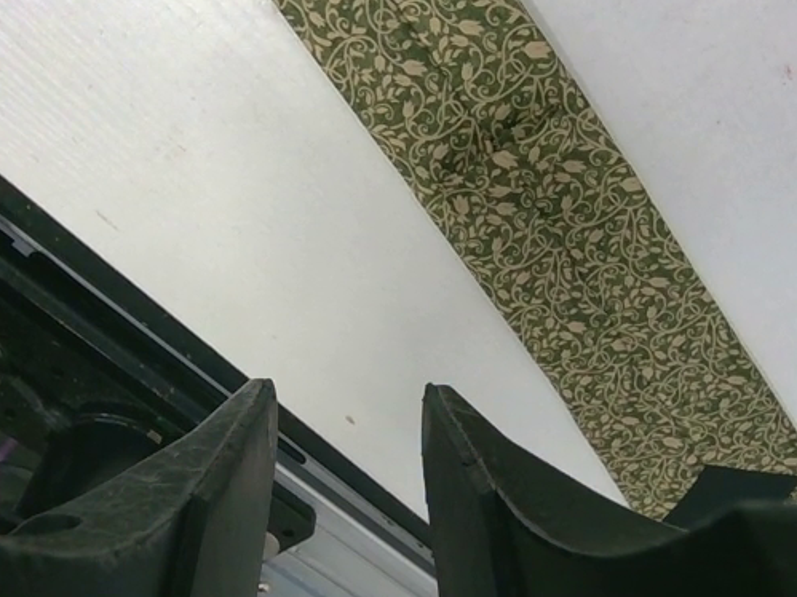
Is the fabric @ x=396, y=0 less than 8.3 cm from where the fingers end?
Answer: No
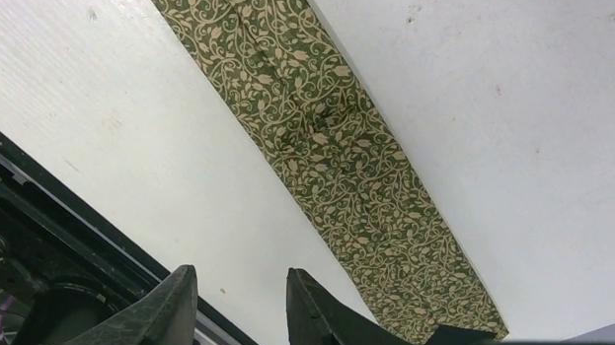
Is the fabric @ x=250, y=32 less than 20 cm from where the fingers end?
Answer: Yes
